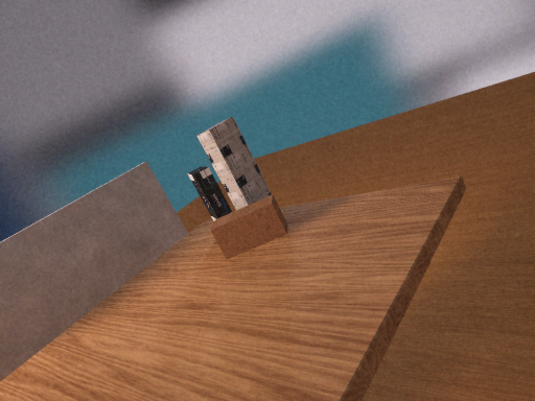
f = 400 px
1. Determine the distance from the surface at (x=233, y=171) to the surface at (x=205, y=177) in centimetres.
10.3 centimetres
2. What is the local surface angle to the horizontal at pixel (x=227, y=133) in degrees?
90 degrees
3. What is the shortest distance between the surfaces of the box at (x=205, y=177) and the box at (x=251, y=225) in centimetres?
7.4 centimetres
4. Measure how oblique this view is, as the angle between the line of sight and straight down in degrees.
74 degrees
